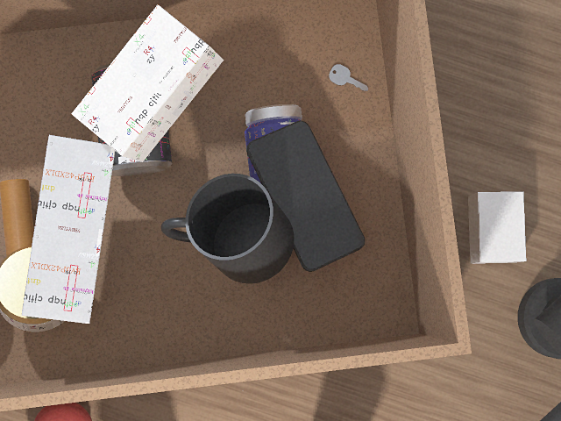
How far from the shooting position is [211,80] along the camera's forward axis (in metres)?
1.134

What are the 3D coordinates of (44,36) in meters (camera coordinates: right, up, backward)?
(-0.260, 0.191, -1.133)

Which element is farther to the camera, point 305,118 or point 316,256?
point 305,118

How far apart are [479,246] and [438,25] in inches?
10.06

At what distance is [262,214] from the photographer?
1.041m

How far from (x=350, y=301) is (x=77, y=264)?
31.7 centimetres

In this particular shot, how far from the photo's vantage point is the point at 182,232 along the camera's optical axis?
1029 millimetres

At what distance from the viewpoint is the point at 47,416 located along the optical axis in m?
1.052

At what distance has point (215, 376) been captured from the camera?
0.893 meters

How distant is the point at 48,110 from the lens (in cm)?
112.7

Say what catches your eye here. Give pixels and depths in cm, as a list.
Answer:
- key (344, 77): 113.4 cm

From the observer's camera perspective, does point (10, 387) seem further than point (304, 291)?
No

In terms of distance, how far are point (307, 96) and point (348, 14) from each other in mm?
103

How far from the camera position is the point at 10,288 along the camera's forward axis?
1034mm

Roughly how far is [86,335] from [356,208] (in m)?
0.323

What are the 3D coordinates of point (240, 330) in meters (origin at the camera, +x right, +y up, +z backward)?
(-0.043, -0.129, -1.112)

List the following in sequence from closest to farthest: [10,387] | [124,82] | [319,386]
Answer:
[124,82] < [10,387] < [319,386]

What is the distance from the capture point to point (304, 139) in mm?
1064
